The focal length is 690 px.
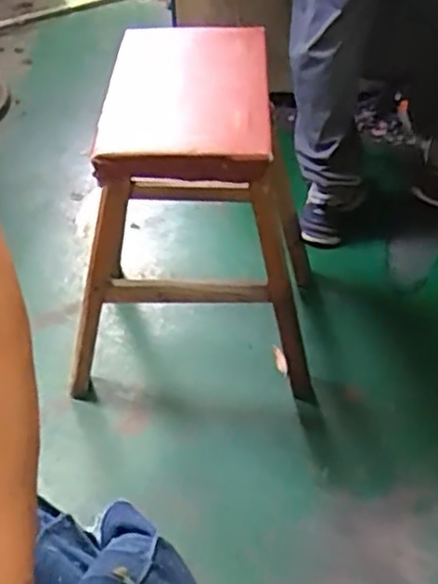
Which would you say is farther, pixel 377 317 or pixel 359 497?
pixel 377 317

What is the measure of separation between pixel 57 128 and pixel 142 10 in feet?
2.33

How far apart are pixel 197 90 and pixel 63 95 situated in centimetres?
111.5

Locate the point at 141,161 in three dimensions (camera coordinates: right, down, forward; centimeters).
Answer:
(-9.5, -16.1, 84.2)

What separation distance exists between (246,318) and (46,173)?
701 millimetres

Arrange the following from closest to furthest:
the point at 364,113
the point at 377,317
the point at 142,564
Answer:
1. the point at 142,564
2. the point at 377,317
3. the point at 364,113

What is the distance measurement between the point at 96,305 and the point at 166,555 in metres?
0.62

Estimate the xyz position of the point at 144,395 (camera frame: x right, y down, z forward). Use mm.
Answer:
(-124, 169, 1161)

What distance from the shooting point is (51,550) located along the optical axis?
0.44 meters

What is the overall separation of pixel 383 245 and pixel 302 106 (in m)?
0.31

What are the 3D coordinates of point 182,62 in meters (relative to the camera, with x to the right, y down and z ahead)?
(-0.053, -0.331, 0.977)

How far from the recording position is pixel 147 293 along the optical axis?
1.05 metres

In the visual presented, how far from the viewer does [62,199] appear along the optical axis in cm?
155.0

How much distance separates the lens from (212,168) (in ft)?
2.77

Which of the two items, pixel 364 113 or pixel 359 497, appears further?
pixel 364 113

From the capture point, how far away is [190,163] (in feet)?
2.75

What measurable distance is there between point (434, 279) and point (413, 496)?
1.472ft

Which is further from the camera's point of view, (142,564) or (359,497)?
(359,497)

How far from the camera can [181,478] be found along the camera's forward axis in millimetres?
1061

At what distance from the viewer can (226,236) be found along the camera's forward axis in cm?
136.7

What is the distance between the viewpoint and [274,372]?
1.20 meters

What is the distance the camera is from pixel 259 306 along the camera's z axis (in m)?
1.18

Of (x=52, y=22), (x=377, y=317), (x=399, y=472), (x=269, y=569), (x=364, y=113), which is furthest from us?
(x=52, y=22)
